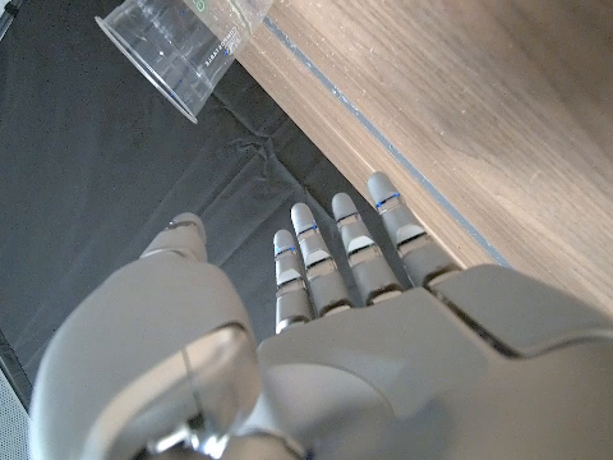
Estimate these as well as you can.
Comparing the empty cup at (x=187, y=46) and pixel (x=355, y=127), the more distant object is pixel (x=355, y=127).
